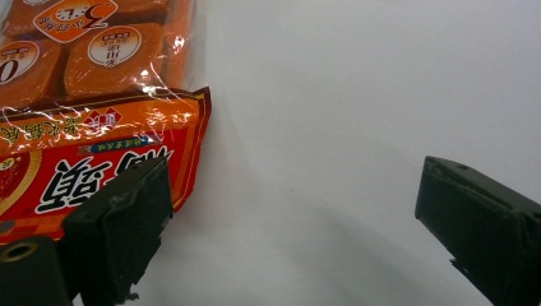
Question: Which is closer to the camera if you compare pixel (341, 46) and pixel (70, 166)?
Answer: Pixel (70, 166).

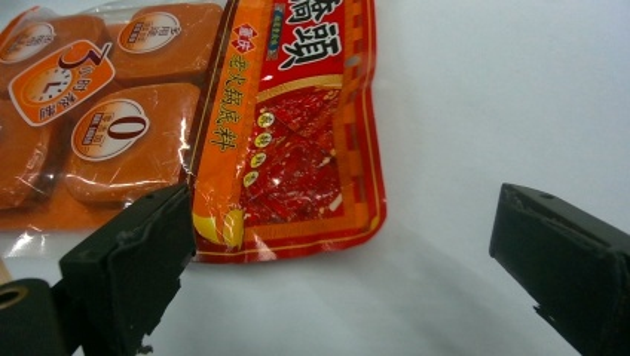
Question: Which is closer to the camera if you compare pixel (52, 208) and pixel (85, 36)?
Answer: Pixel (52, 208).

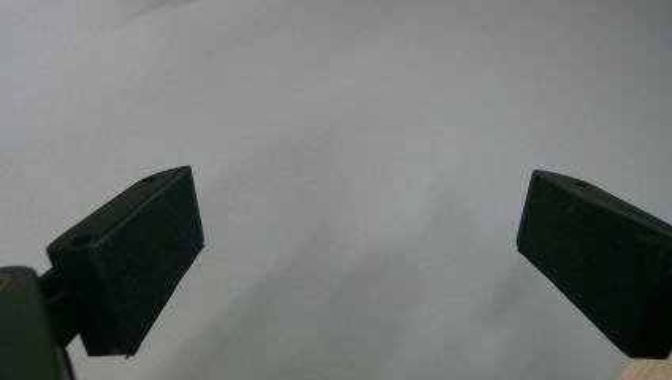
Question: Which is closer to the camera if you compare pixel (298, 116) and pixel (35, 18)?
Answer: Pixel (298, 116).

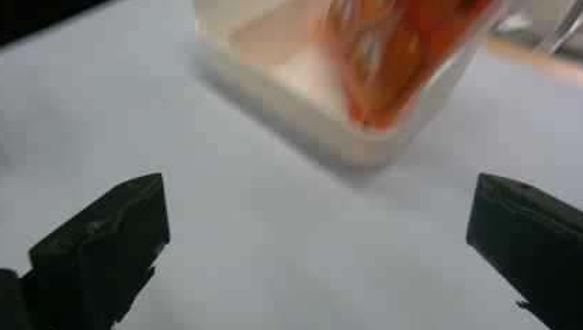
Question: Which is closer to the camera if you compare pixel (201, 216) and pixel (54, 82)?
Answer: Pixel (201, 216).

